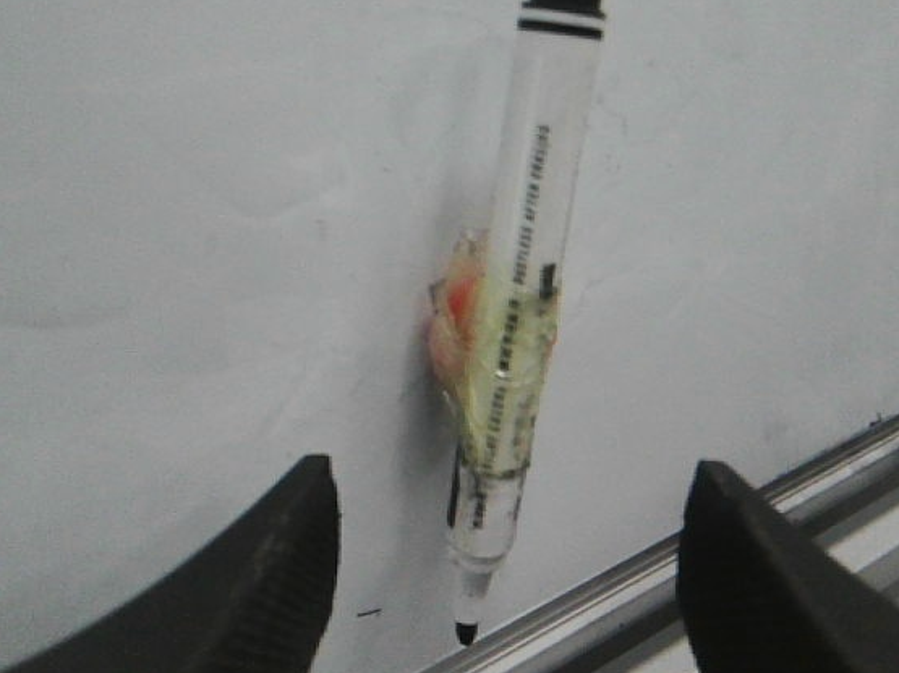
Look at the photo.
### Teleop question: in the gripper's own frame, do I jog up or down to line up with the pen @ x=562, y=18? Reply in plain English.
Go up.

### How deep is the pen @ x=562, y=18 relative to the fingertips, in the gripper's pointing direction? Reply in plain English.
Around 0.042 meters forward.

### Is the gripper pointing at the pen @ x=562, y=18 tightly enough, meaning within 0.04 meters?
No.

